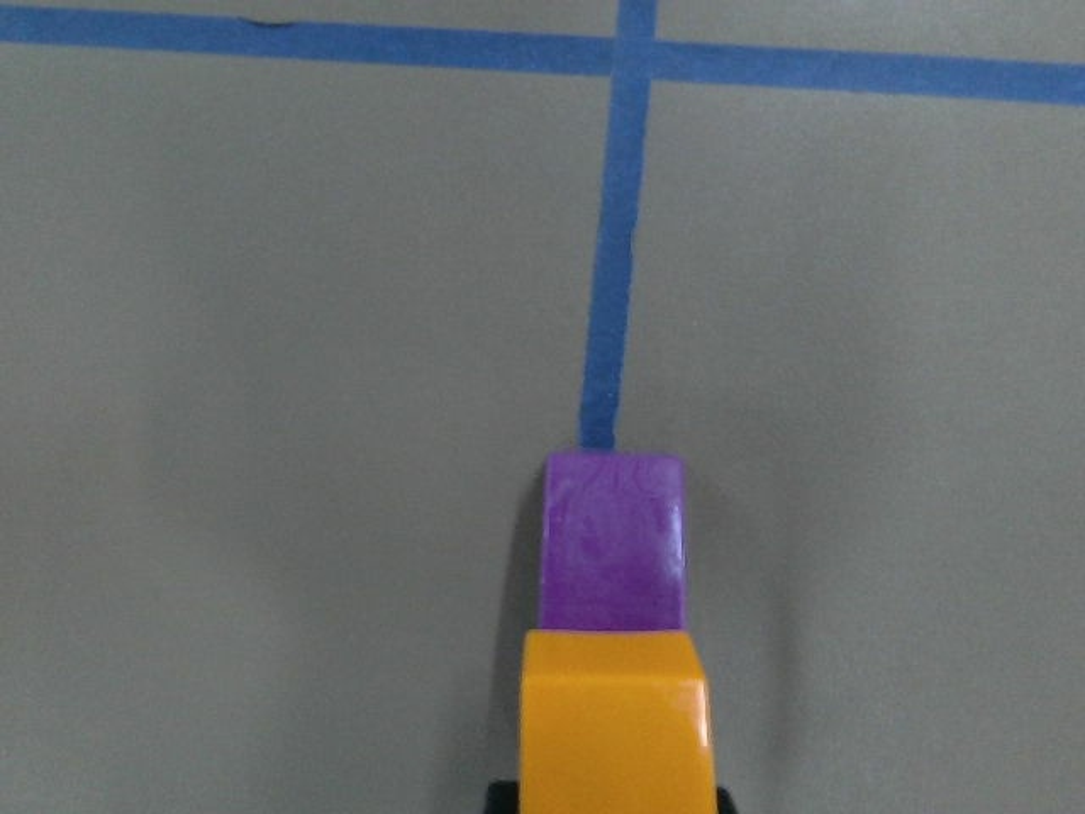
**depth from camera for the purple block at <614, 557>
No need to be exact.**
~7 inches

